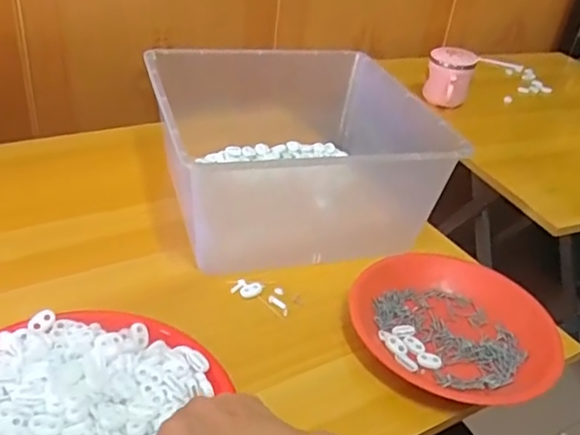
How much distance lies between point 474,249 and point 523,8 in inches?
23.05

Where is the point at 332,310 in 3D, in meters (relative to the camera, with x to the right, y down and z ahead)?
(0.042, 0.091, 0.580)

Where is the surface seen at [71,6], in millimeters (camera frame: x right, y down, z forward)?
(-329, -318, 889)

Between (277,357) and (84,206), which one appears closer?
(277,357)

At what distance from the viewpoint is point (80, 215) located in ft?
2.176

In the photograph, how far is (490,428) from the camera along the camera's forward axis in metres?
1.095

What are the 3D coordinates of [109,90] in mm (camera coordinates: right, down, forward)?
(-300, -211, 984)

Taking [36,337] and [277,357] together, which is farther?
[277,357]

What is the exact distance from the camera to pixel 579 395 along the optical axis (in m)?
1.101

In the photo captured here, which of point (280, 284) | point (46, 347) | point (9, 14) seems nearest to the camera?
point (46, 347)

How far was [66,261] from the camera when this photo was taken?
615 millimetres

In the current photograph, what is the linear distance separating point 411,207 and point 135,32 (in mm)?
569

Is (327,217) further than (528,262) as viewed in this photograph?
No

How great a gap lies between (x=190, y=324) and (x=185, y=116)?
29.9 cm

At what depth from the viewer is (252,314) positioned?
578 mm

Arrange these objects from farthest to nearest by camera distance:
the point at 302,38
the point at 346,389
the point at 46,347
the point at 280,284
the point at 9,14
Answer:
the point at 302,38 > the point at 9,14 > the point at 280,284 > the point at 346,389 > the point at 46,347

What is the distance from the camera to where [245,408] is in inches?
14.64

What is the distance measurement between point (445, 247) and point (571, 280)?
69.9cm

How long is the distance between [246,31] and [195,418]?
2.610 feet

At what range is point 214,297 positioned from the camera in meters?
0.592

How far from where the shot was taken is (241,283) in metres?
0.595

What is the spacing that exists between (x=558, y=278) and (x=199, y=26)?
0.897m

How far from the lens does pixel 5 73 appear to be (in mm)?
884
